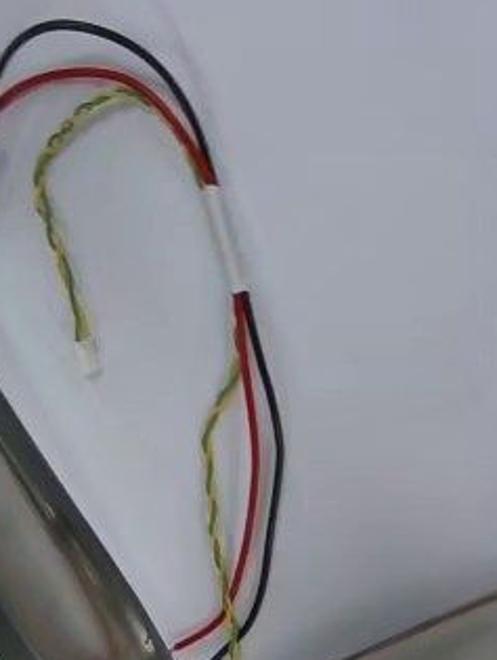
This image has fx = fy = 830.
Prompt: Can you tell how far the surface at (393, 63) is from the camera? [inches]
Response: ~7.2 in.

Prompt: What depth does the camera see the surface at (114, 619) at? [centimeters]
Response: ~21.1 cm.

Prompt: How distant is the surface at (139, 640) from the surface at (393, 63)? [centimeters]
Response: ~15.3 cm.

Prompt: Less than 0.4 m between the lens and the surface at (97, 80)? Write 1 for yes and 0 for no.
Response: 1

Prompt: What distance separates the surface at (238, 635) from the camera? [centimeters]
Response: ~21.0 cm.

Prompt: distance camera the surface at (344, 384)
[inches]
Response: ~7.7 in.

